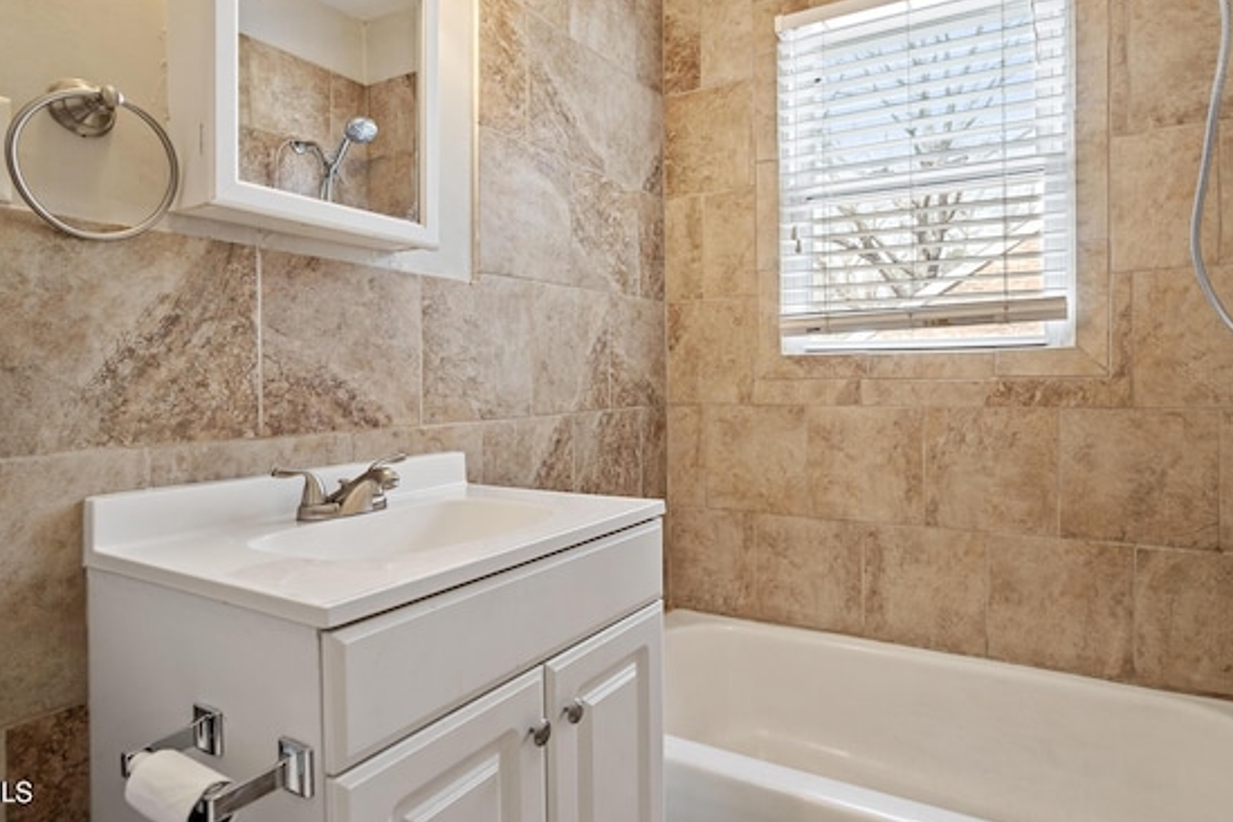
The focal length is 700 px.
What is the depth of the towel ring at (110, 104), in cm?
94.4
